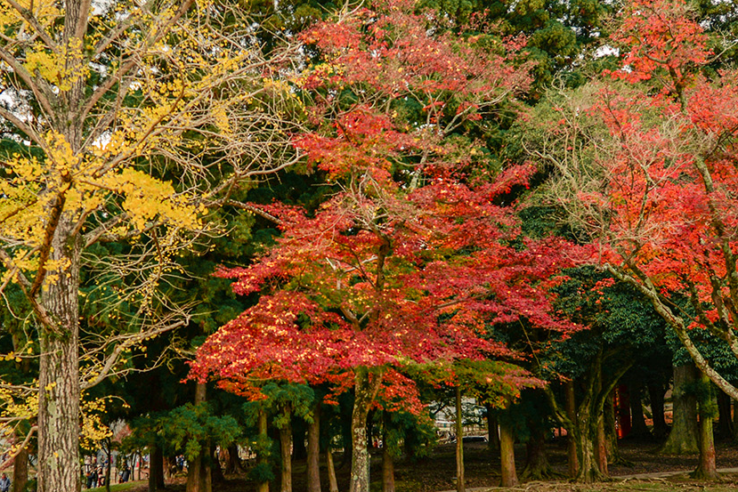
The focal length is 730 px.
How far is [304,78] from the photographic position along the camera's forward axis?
25.9 feet

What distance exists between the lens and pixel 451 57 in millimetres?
16055

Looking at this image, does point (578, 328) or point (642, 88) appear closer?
point (642, 88)

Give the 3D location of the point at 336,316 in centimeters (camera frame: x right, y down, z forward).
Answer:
(-69, 132, 1372)

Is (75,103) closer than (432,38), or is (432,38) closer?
(75,103)

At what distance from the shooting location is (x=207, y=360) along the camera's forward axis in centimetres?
1226

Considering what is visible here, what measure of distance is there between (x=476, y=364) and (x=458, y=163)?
4.22m

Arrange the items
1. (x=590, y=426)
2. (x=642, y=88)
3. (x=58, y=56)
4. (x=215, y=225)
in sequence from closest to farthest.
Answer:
(x=58, y=56)
(x=215, y=225)
(x=642, y=88)
(x=590, y=426)

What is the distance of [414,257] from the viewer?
1401cm

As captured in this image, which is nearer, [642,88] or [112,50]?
[112,50]

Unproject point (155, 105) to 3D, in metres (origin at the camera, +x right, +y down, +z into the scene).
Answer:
(-2.40, -1.57, 7.87)

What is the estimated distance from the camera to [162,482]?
2642 cm

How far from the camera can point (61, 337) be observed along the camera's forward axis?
8893 mm

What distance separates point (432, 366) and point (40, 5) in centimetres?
928

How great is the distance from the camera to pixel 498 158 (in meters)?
21.9

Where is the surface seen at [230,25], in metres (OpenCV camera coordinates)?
(-1.98, -3.09, 10.09)

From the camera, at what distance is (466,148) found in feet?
59.8

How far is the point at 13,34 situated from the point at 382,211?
21.3 ft

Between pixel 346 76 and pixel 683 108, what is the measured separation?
17.8 feet

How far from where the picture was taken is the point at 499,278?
15934mm

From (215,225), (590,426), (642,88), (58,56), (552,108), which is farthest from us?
(590,426)

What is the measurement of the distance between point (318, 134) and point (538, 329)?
14.1m

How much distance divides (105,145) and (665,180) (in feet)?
31.5
